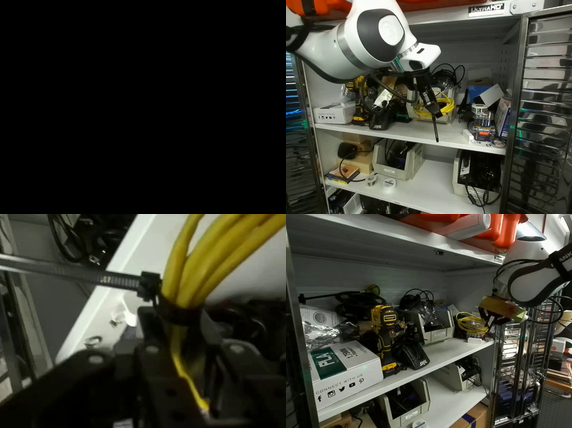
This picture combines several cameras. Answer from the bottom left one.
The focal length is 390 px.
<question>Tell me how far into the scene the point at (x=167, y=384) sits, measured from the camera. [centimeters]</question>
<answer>Around 10.1 centimeters</answer>
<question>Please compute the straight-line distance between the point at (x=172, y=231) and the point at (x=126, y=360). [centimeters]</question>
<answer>Around 18.9 centimeters</answer>
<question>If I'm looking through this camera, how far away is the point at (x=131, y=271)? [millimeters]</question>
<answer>Around 316 millimeters</answer>
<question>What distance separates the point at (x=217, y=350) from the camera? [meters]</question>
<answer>Around 0.137 meters</answer>
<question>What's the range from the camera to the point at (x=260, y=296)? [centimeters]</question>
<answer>Around 41.2 centimeters</answer>
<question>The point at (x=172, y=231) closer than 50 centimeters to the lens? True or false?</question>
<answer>True</answer>
